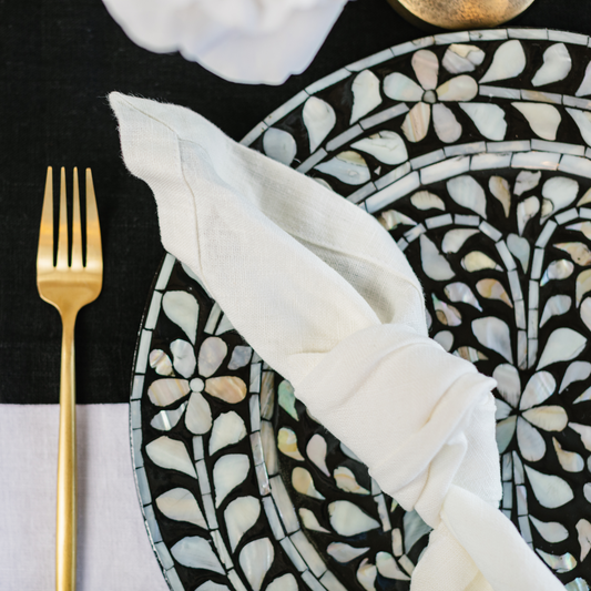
Before I go further, how long is the fork tine seen at (47, 225)?
[A] 5 centimetres
[B] 9 centimetres
=> A
Please identify which of the fork tine seen at (47, 225) and the napkin knot seen at (409, 415) is nearest the camera.
[A] the fork tine
[B] the napkin knot
=> B
Would the napkin knot seen at (409, 415) go between two walls 8.8 centimetres apart?
[A] No
[B] Yes
=> B
Quick question, how long is the napkin knot seen at (409, 415)?
[A] 4 centimetres
[B] 9 centimetres
=> B
